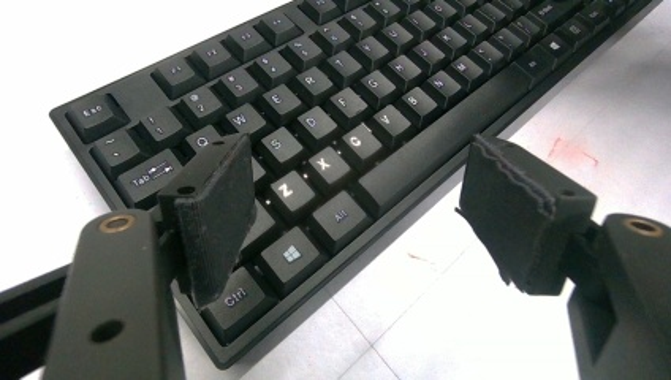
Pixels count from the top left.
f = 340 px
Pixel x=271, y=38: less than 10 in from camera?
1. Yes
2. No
1

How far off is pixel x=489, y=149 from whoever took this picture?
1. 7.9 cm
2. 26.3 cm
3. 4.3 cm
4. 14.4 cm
1

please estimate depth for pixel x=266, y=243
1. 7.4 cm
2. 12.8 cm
2

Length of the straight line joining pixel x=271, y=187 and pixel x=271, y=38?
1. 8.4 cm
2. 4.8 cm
1

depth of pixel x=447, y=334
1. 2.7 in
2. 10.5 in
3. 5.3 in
3

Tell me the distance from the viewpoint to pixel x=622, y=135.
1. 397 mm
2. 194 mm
2

